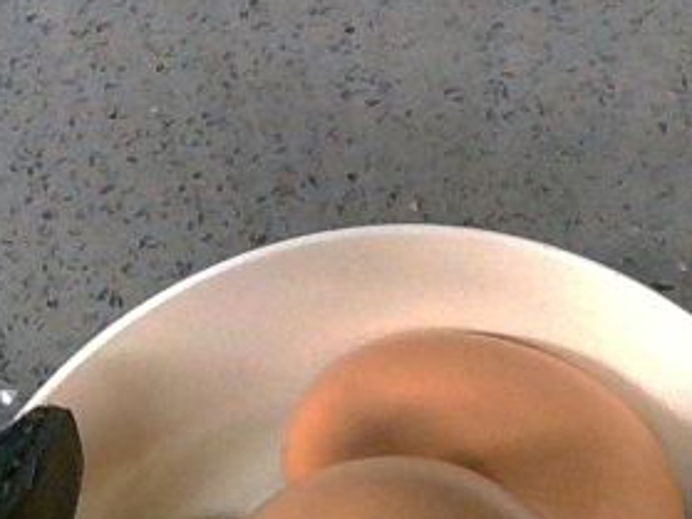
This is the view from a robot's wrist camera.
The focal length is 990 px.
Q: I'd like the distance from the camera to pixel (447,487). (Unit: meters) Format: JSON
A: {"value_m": 0.092}
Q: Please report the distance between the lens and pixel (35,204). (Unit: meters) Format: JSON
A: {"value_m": 0.203}
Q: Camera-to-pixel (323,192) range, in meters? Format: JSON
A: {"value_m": 0.200}
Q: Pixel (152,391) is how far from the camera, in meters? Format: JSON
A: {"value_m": 0.137}
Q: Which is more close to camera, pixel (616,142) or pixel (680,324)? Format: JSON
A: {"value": "pixel (680,324)"}
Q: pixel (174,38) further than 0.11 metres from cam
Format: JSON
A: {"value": true}
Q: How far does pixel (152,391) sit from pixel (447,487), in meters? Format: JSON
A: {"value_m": 0.057}
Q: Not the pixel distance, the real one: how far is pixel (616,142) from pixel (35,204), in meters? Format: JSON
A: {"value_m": 0.119}
